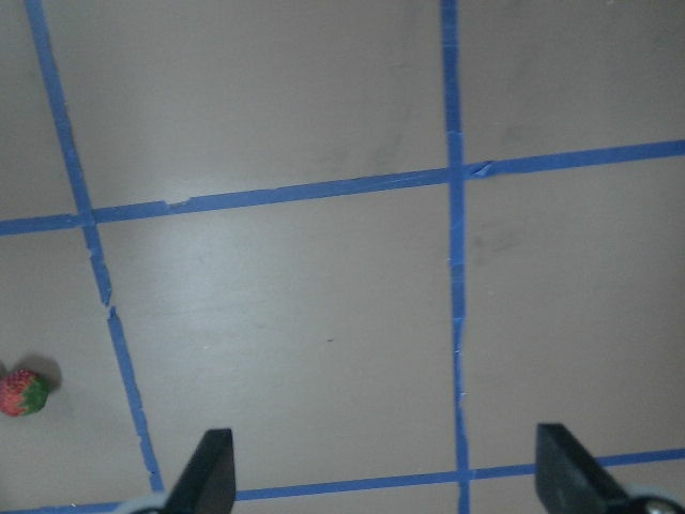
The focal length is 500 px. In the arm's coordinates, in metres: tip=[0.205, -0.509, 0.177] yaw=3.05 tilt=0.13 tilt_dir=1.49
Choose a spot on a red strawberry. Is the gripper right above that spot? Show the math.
Red strawberry: at (23, 388)
Going straight down, the gripper lands at: (363, 277)
Gap right in the image ≈ -0.237 m
Gap up in the image ≈ -0.067 m
Image right, in the arm's axes = (cos(yaw), sin(yaw)) = (cos(3.05), sin(3.05)) = (-0.996, 0.091)
Image up, in the arm's axes = (-sin(yaw), cos(yaw)) = (-0.091, -0.996)
Move = gap right × image right + gap up × image up = -0.237 × (-0.996, 0.091) + (-0.067) × (-0.091, -0.996) = (0.242, 0.045) m
New position = tip + move = (0.205, -0.509) + (0.242, 0.045) = (0.447, -0.464) m
Distance to move = √(0.242² + 0.045²) = 0.246 m
Lined up (within 0.02 m)? 0.246 ≥ 0.02, so no
